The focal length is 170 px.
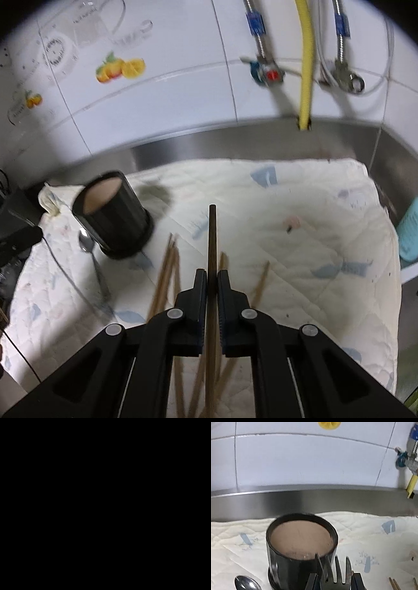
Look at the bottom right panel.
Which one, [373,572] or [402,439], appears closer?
[373,572]

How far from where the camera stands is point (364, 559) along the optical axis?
13.58 inches

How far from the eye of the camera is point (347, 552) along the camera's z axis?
1.171 ft

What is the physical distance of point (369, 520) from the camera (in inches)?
16.17

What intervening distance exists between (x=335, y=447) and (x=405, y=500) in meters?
0.272

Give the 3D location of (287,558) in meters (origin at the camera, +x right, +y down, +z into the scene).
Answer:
(-0.033, 0.063, 0.195)

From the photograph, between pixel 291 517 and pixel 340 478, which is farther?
pixel 340 478

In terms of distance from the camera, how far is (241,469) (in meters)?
0.311

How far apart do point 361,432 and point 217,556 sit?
0.404 m

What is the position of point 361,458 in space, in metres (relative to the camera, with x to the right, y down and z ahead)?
(0.106, -0.114, 0.367)

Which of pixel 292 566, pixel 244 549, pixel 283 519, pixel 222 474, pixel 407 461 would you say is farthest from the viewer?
pixel 407 461

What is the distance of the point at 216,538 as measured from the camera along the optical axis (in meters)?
0.326

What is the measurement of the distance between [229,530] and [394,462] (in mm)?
429

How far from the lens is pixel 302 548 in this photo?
274mm

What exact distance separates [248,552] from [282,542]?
0.113 meters

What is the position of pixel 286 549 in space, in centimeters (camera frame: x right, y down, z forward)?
(-4.7, 7.1, 26.9)

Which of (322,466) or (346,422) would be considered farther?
(322,466)

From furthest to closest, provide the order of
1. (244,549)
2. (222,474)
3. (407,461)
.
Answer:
1. (407,461)
2. (244,549)
3. (222,474)

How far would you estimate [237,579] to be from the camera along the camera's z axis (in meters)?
0.247

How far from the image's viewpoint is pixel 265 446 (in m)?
0.301

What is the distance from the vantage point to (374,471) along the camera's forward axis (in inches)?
15.54

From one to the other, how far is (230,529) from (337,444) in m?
0.288

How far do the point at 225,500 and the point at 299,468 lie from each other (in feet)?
0.540
